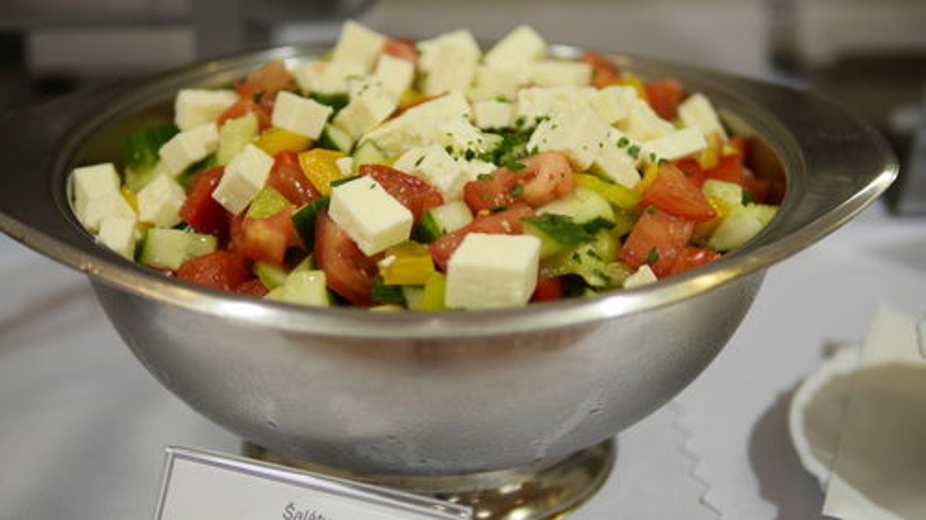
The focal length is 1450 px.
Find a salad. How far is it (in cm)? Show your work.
Position in the image: (426, 178)
Edges: (76, 184), (760, 178)
Span in the image = sqrt((760 - 76)^2 + (184 - 178)^2) = 684 px
Physical span: about 25.0 cm
Depth = focal length * physical span / span in the image = 1450 * 25.0 / 684 = 53.0 cm
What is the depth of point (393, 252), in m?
0.491
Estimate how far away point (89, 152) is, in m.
0.583
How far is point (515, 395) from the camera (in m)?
0.459
